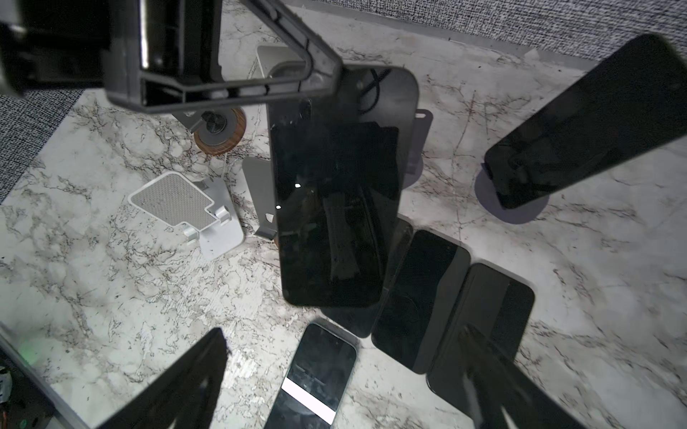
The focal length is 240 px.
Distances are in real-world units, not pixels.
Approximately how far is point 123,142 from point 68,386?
36.6 centimetres

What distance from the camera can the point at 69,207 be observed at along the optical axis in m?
0.426

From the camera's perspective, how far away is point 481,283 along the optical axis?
0.924 ft

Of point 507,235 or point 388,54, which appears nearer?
point 507,235

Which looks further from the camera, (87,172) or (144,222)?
(87,172)

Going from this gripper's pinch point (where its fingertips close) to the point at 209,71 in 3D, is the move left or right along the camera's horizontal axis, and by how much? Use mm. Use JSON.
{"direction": "left", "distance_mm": 58}

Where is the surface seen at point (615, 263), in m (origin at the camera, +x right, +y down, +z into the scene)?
(0.320, 0.061, 0.273)

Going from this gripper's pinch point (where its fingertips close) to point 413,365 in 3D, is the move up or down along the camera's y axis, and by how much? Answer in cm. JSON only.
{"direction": "down", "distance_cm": 12.0}

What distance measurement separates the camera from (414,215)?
32.4 centimetres

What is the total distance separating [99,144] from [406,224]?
57.2cm

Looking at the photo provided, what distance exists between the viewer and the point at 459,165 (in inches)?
13.05

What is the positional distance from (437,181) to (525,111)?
0.157 m

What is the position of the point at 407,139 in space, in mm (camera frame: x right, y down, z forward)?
(37, -32, 121)

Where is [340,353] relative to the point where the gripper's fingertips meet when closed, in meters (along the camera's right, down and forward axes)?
(0.008, 0.115, 0.192)

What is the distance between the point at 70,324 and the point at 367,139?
1.715ft

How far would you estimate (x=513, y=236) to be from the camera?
29.7cm

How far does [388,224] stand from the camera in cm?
15.4

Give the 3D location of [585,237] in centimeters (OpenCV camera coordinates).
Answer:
(29.9, 3.6, 28.4)

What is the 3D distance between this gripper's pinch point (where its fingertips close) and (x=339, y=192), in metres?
0.075

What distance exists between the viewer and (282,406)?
0.929ft

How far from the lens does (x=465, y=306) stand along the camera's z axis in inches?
10.95

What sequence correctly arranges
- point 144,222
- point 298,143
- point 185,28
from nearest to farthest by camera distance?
point 185,28
point 298,143
point 144,222

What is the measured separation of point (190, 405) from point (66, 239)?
0.526 meters

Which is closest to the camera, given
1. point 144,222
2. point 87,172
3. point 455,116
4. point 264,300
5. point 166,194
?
point 166,194

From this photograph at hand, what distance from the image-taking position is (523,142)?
0.240 metres

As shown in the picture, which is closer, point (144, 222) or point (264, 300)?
point (264, 300)

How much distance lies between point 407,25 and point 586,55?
0.272 meters
